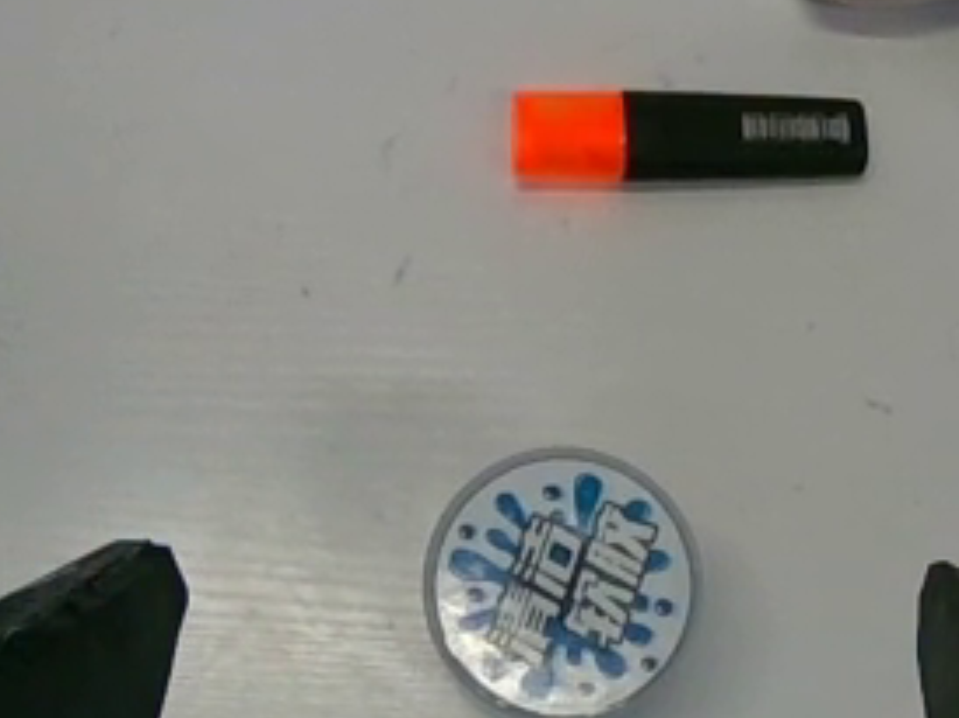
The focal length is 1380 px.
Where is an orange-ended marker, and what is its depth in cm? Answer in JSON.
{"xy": [575, 138], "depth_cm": 39.2}
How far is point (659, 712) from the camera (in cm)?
37.3
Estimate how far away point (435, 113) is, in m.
0.408
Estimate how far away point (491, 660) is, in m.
0.306
